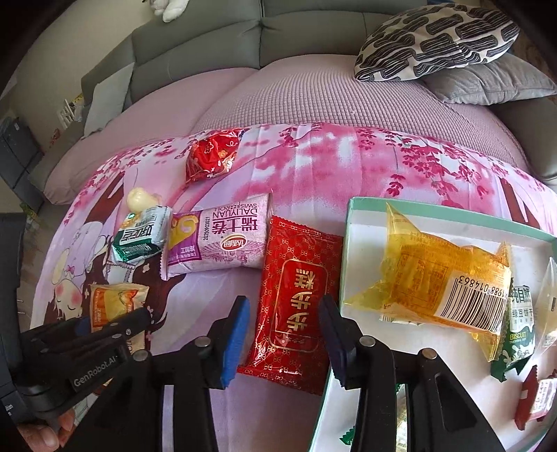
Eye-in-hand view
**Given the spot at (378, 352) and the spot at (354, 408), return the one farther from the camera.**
The more distant is the spot at (354, 408).

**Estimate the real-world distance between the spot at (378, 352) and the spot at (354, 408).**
About 2.8 inches, straight-line.

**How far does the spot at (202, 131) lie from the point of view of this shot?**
Its depth is about 12.1 inches.

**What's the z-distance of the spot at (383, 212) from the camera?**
6.0 inches.

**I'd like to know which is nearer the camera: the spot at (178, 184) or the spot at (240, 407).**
Pretty sure it's the spot at (240, 407).

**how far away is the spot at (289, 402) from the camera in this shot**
It's about 4.5 inches away.

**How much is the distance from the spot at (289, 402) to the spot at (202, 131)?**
That's roughly 14.9 inches.

